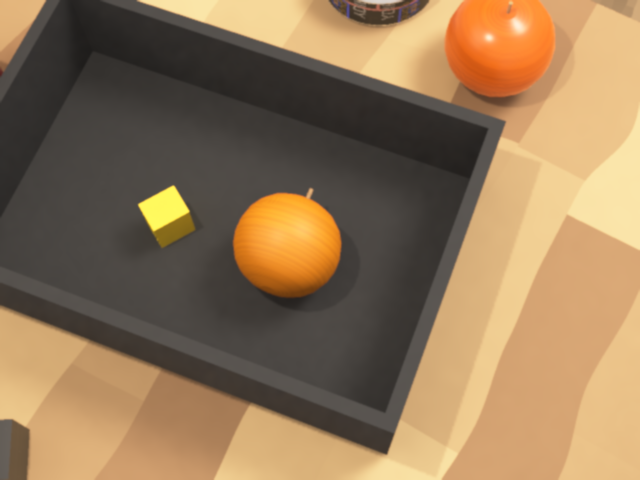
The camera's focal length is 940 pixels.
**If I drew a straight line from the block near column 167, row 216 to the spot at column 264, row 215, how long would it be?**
Approximately 2.8 in.

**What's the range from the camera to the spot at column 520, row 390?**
It's about 22.8 in away.

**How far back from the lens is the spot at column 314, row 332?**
Approximately 23.3 in.

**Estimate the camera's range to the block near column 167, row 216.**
23.2 in from the camera.

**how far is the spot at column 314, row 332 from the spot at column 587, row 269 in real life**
That's roughly 7.2 in.

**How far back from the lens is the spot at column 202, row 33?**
Roughly 23.2 in from the viewpoint.

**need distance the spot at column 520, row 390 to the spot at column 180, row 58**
12.2 in or so.

